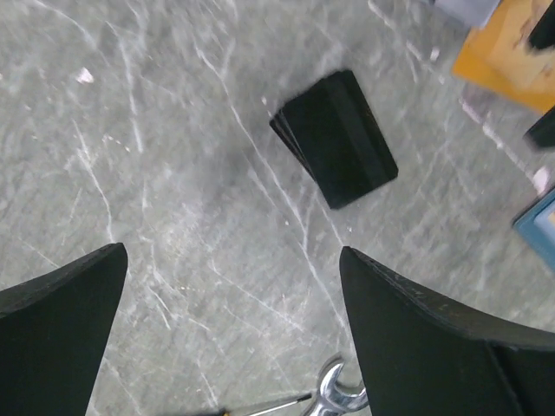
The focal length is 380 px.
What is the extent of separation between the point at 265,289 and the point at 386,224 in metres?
0.11

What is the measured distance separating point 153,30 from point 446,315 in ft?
0.89

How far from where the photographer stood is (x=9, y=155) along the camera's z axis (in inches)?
10.99

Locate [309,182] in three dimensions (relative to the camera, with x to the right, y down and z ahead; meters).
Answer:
(0.024, -0.020, 0.295)

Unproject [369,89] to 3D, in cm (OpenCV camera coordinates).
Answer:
(6.8, -8.8, 28.4)

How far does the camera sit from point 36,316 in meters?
0.08

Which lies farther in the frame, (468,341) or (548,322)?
(548,322)

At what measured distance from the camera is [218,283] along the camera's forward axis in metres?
0.31

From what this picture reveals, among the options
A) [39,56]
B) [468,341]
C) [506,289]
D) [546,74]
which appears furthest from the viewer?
[506,289]

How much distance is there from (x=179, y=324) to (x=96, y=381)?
95 millimetres

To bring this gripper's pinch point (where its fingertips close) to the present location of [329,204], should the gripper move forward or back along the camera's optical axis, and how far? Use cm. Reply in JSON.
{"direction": "forward", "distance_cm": 13.9}

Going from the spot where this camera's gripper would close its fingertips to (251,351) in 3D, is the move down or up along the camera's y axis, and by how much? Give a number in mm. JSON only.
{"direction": "down", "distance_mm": 105}

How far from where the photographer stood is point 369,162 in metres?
0.28

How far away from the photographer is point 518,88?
0.29 m

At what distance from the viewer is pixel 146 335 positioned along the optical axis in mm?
312

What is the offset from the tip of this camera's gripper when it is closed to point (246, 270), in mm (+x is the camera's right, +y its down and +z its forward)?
(-7, 33, 158)

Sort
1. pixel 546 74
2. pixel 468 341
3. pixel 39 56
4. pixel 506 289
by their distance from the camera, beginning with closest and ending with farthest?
pixel 468 341
pixel 39 56
pixel 546 74
pixel 506 289

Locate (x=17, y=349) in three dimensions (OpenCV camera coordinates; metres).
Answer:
(-0.056, 0.031, 0.075)

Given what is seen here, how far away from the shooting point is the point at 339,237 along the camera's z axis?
30.4 centimetres

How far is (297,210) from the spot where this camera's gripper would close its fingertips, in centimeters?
15.5

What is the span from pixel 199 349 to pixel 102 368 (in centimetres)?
8.9

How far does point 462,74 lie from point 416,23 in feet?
0.16

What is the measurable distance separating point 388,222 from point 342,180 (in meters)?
0.05

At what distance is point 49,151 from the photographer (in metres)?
0.28

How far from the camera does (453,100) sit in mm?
289

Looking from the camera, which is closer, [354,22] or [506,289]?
[354,22]

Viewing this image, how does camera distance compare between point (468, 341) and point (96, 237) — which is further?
point (96, 237)
